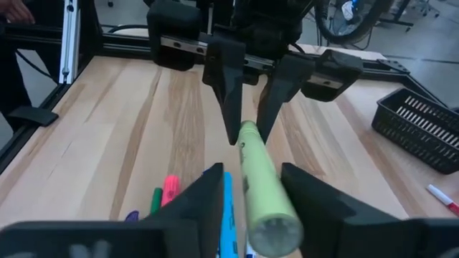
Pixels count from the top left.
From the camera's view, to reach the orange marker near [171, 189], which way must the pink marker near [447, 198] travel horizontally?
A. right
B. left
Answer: B
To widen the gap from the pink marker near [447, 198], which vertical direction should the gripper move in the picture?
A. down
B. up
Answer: B
